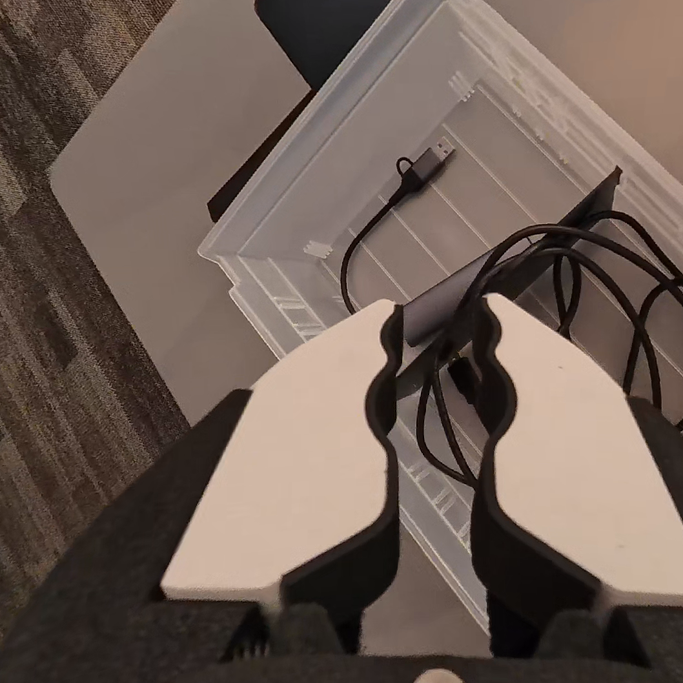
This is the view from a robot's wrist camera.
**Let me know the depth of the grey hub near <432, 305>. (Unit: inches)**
13.9

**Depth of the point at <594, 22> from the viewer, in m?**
0.304

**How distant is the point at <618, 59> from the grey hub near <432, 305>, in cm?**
19.7

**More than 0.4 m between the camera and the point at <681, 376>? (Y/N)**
N

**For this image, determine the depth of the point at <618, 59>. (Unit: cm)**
29.7

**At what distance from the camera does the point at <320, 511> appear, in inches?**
2.9

